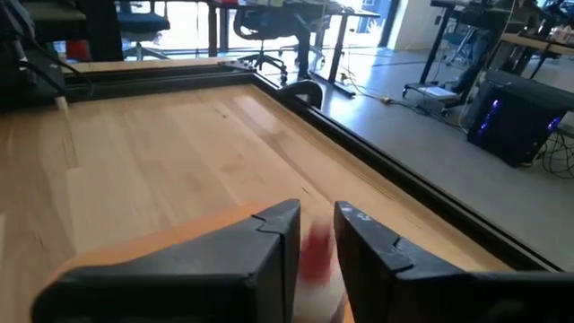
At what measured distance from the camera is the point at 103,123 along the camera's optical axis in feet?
1.26

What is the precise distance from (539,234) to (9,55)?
2.22 m

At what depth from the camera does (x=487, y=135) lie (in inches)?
94.23

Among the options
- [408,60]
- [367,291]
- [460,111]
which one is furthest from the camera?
[408,60]

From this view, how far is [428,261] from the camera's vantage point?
0.06 meters

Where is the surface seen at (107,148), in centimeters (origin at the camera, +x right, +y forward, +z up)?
(-21.8, 34.0, 1.7)

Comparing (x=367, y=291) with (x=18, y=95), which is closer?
(x=367, y=291)

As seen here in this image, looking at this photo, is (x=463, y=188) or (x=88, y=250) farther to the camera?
(x=463, y=188)

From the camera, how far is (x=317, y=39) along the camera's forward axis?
340.5 centimetres

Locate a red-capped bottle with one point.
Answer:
(314, 256)

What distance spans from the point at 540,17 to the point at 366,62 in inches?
80.67

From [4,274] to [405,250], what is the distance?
10.70 inches

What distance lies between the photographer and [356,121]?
256.0cm

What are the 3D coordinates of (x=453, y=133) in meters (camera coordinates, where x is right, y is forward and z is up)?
(1.470, 2.638, 0.267)

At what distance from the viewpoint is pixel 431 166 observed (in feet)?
6.88

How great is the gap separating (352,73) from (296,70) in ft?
2.33

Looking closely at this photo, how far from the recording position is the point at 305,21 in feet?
9.59

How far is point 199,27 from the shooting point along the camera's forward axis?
2919 mm
